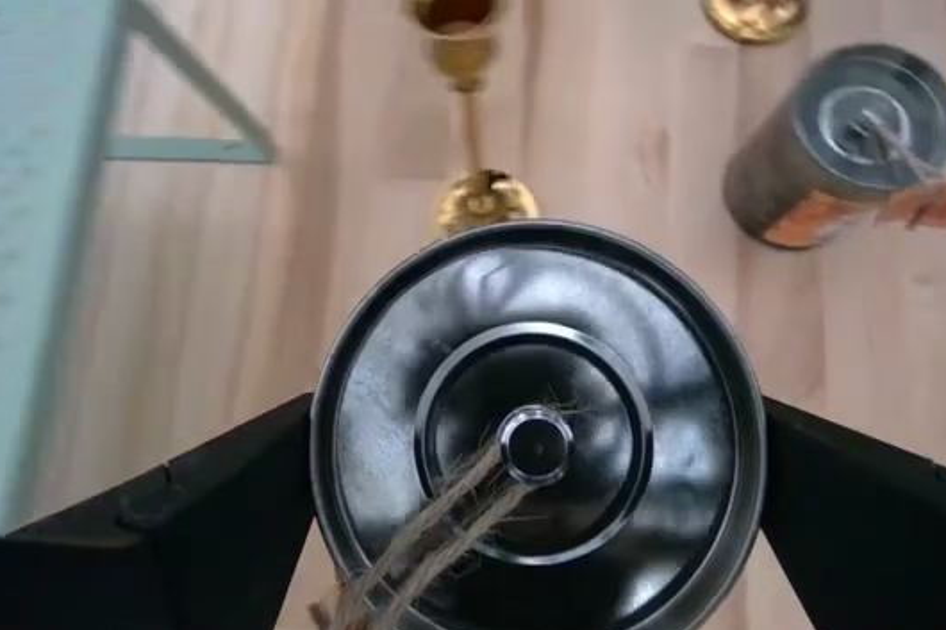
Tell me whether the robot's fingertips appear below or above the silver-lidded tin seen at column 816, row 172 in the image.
The robot's fingertips appear below the silver-lidded tin seen at column 816, row 172 in the image.

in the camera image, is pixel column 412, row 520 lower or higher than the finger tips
In the camera image, pixel column 412, row 520 appears lower than the finger tips.

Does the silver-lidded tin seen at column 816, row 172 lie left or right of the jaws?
The silver-lidded tin seen at column 816, row 172 lies to the gripper's right.

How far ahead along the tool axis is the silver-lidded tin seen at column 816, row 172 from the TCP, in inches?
Along where the gripper points, the separation between its tips and the silver-lidded tin seen at column 816, row 172 is 7.3 in.

